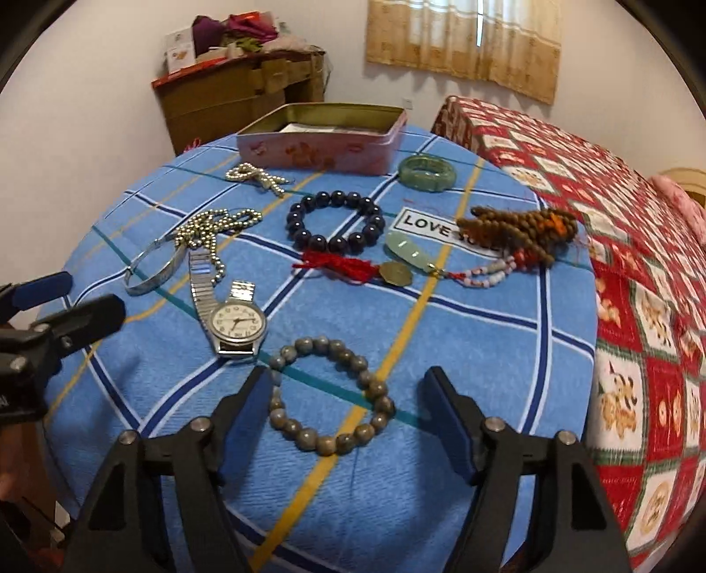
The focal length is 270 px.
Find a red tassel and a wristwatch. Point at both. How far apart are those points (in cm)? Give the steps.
Red tassel: pixel (356, 269), depth ≈ 17.2 cm
Wristwatch: pixel (236, 325), depth ≈ 14.1 cm
Difference in the image plane ≈ 7.5 cm
Depth difference = 17.2 − 14.1 = 3.1 cm
Total distance = √(difference in the image plane² + depth difference²) = √(7.5² + 3.1²) = 8.1 cm
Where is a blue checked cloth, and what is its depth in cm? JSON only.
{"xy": [516, 345], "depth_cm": 12.5}
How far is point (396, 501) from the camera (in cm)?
8.4
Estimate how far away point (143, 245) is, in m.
0.21
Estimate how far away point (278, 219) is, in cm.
22.1
